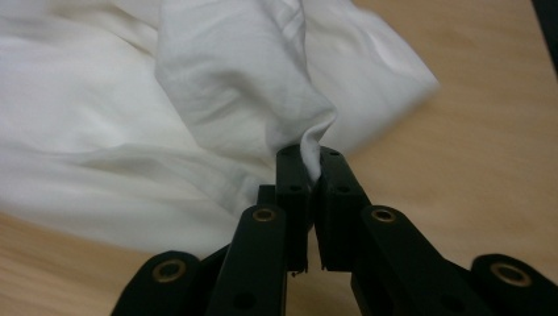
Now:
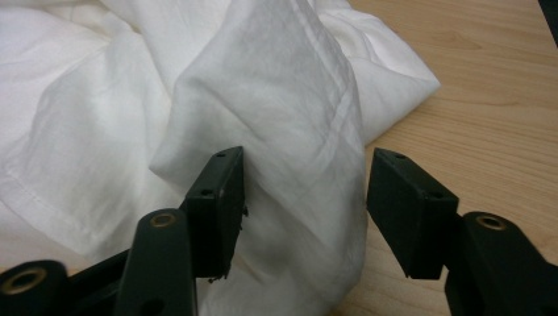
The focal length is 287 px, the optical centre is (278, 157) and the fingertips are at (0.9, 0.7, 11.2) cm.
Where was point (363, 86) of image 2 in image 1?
[367, 85]
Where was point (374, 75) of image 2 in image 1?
[377, 75]
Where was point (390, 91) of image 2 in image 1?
[391, 90]
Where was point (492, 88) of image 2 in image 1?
[487, 86]
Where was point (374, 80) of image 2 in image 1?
[377, 80]
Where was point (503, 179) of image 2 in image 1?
[494, 172]
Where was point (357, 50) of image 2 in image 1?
[362, 51]
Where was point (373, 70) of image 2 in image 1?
[375, 70]
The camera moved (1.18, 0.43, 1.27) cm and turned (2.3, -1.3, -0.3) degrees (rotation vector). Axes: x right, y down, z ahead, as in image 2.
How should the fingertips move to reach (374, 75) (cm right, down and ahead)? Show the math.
Match in image 1: (377, 75)
Lens distortion: small
Corrected for the turn = (377, 75) rotated by (-2.3, 1.3, 0.3) degrees = (384, 87)
Parallax in y = 87 - 75 = 12 px
Pixels from centre = 87 - 157 = -70 px
Depth = (focal length * move down - pixels from centre * move ahead) / parallax = (287 * 0.43 - (-70) * 1.27) / 12 = (123.41 - (-88.9)) / 12 = 212.31 / 12 = 17.7 cm
Right of the camera = (x - centre x) * depth / focal length = (374 - 278) * 17.7 / 287 = 5.9 cm
Down from the camera = (y - centre y) * depth / focal length = (75 - 157) * 17.7 / 287 = -5.1 cm
From the fingertips = (right, down, depth) - fingertips = (5.9, -5.1, 17.7) - (0.9, 0.7, 11.2) = (5.0, -5.8, 6.5) cm
Between the fingers? no
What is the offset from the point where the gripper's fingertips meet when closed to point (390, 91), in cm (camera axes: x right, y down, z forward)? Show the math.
Match in image 1: (391, 90)
Lens distortion: small
Corrected for the turn = (391, 90) rotated by (-2.3, 1.3, 0.3) degrees = (398, 102)
Parallax in y = 102 - 91 = 11 px
Pixels from centre = 102 - 157 = -55 px
Depth = (focal length * move down - pixels from centre * move ahead) / parallax = (287 * 0.43 - (-55) * 1.27) / 11 = (123.41 - (-69.85)) / 11 = 193.26 / 11 = 17.6 cm
Right of the camera = (x - centre x) * depth / focal length = (390 - 278) * 17.6 / 287 = 6.9 cm
Down from the camera = (y - centre y) * depth / focal length = (91 - 157) * 17.6 / 287 = -4.0 cm
From the fingertips = (right, down, depth) - fingertips = (6.9, -4.0, 17.6) - (0.9, 0.7, 11.2) = (6.0, -4.7, 6.4) cm
Between the fingers? no
